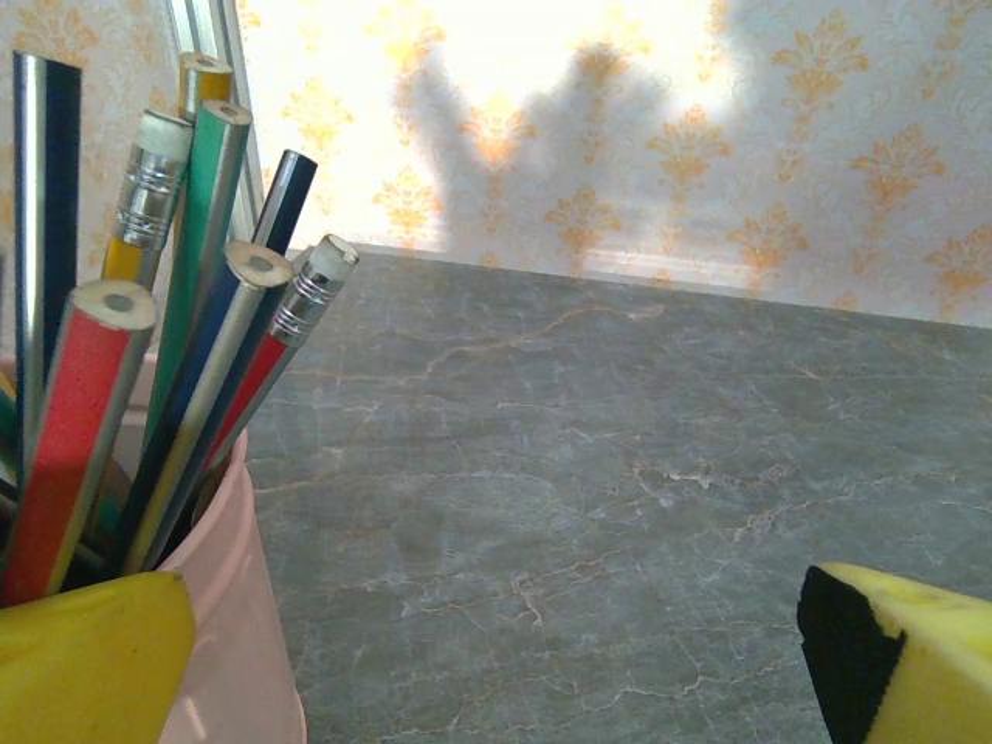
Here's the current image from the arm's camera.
Input: Quick one: lateral offset from the jaws to the pink cup at (231, 620)?
Output: left by 52 mm
Input: At what distance from the camera does the pink cup at (231, 620) appear?
Output: 119 mm
